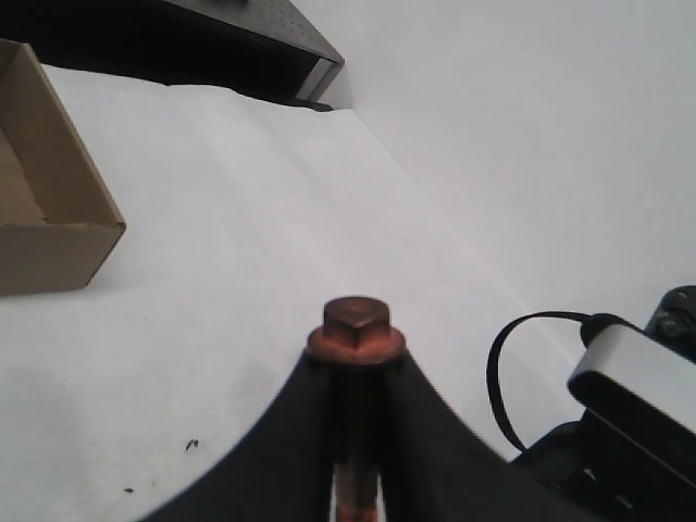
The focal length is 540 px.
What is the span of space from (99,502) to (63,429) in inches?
1.38

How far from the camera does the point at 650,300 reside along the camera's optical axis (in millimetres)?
658

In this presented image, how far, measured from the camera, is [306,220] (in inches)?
19.96

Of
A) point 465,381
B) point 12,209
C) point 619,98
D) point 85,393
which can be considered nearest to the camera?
point 85,393

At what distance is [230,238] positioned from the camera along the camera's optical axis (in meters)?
0.406

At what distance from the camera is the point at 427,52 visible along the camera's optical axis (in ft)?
2.499

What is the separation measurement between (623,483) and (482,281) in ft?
1.766

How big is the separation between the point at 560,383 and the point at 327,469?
615 mm

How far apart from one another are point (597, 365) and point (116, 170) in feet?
1.076

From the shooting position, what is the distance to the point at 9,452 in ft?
0.694

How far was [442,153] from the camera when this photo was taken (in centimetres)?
77.1

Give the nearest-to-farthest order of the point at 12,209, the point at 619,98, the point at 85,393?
the point at 85,393, the point at 12,209, the point at 619,98

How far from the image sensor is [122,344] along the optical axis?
280mm

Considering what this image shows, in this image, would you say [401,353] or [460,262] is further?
[460,262]

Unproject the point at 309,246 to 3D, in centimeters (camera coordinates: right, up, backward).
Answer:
(-3.5, -0.8, -47.6)

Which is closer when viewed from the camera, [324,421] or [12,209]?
[324,421]

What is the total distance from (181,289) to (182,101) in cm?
24.2

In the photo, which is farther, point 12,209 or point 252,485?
point 12,209

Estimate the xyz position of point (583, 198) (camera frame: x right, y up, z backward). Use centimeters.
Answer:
(29.5, 5.0, -68.1)

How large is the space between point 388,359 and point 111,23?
0.493m

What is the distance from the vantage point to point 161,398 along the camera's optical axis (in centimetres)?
27.3

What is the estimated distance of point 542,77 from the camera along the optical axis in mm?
686

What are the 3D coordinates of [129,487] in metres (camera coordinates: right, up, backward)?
(-0.094, -0.107, -0.233)
